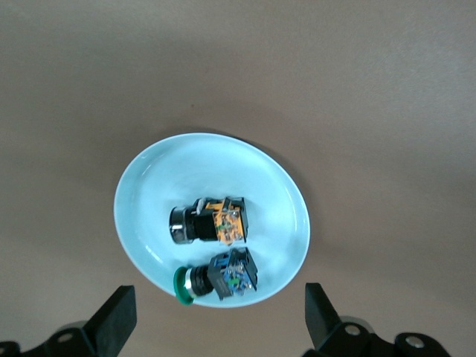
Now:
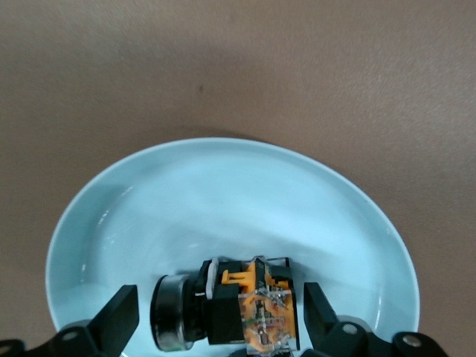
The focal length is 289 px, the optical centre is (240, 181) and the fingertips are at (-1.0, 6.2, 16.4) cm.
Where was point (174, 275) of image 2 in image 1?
[180, 206]
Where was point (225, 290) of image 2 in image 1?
[207, 211]
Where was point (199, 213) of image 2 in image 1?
[194, 172]
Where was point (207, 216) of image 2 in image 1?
[198, 174]
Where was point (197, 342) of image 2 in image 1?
[195, 240]
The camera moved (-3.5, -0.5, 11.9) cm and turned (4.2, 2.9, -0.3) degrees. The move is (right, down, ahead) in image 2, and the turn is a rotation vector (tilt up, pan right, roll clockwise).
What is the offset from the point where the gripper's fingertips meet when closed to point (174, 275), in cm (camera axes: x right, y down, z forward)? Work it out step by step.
Same point in image 1: (180, 206)
Lens distortion: small
Corrected for the turn = (180, 206) rotated by (-4.2, -2.9, 0.3) degrees = (164, 228)
Parallax in y = 228 - 275 = -47 px
Pixels from centre = 228 - 181 = 47 px
Depth = (focal length · move down - pixels from centre · move ahead) / parallax = (289 · (-0.5) - 47 · 11.9) / (-47) = (-144.5 - 559.3) / (-47) = -703.8 / (-47) = 15.0 cm
Right of the camera = (x - centre x) · depth / focal length = (174 - 240) · 15.0 / 289 = -3.4 cm
Down from the camera = (y - centre y) · depth / focal length = (275 - 181) · 15.0 / 289 = 4.9 cm
From the fingertips = (right, down, depth) - fingertips = (-3.4, 4.9, 15.0) - (-1.0, 6.2, 16.4) = (-2.4, -1.3, -1.4) cm
Is that point where the fingertips would close? maybe
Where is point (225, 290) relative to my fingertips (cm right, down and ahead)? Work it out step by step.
Same point in image 1: (207, 211)
Lens distortion: small
Corrected for the turn = (207, 211) rotated by (-4.2, -2.9, 0.3) degrees = (191, 233)
Parallax in y = 233 - 290 = -57 px
Pixels from centre = 233 - 181 = 52 px
Depth = (focal length · move down - pixels from centre · move ahead) / parallax = (289 · (-0.5) - 52 · 11.9) / (-57) = (-144.5 - 618.8) / (-57) = -763.3 / (-57) = 13.4 cm
Right of the camera = (x - centre x) · depth / focal length = (225 - 240) · 13.4 / 289 = -0.7 cm
Down from the camera = (y - centre y) · depth / focal length = (290 - 181) · 13.4 / 289 = 5.1 cm
From the fingertips = (right, down, depth) - fingertips = (-0.7, 5.1, 13.4) - (-1.0, 6.2, 16.4) = (0.3, -1.1, -3.0) cm
Is that point where the fingertips would close? maybe
